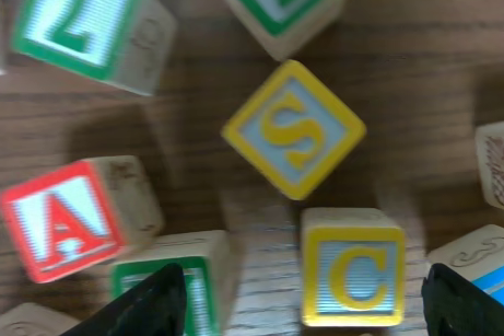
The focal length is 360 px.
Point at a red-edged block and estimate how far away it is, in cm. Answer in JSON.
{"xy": [82, 213], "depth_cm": 10.1}
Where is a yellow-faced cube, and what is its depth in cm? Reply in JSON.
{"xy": [351, 235], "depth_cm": 10.2}
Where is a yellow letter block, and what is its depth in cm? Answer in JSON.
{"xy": [295, 130], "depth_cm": 10.1}
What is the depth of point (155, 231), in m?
0.12
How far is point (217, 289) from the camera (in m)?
0.11
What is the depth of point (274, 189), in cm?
13.2
